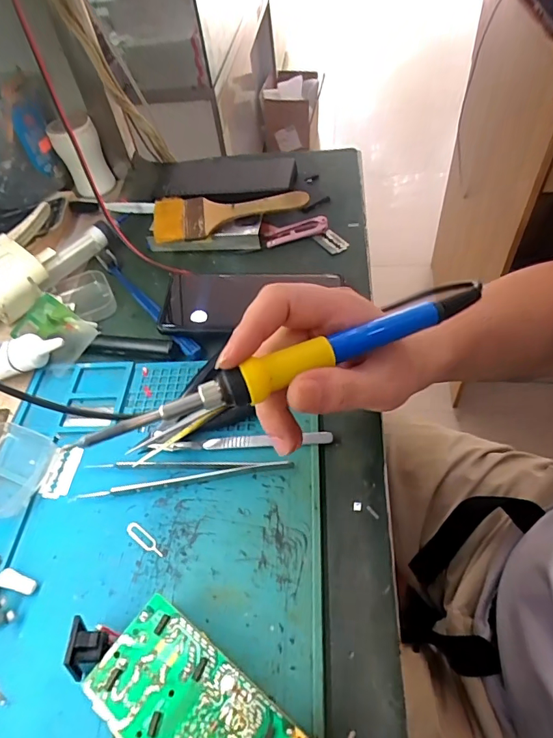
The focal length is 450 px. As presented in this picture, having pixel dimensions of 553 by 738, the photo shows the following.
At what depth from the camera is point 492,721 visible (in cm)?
37.1

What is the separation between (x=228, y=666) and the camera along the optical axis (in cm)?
23.5

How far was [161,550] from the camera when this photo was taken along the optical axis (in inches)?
11.70

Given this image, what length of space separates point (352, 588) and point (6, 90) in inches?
23.26

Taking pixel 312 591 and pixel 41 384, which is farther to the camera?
pixel 41 384

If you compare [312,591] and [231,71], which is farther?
[231,71]

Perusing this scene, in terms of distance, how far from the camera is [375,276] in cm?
156.0

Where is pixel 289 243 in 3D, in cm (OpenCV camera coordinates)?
(1.4, -13.3, 47.7)

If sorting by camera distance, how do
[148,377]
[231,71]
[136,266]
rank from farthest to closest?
[231,71] → [136,266] → [148,377]

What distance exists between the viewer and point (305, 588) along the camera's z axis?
27.6cm

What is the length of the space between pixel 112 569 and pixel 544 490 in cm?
43.6

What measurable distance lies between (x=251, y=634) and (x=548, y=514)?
0.330 metres

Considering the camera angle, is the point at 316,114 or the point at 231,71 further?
the point at 316,114

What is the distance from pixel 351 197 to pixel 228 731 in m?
0.508

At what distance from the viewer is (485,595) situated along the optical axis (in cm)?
43.1

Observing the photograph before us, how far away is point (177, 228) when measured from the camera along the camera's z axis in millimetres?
467

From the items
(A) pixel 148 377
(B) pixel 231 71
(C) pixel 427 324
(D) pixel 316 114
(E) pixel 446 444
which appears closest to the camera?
(C) pixel 427 324

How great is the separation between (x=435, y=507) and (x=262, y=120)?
6.787ft

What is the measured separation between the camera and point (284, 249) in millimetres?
476

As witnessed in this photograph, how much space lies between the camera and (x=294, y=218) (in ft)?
1.605

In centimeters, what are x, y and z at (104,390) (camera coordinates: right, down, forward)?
(-14.4, 1.8, 37.8)

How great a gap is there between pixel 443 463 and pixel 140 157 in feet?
1.833

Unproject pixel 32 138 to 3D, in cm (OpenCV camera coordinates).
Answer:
(-28.0, -26.3, 51.6)
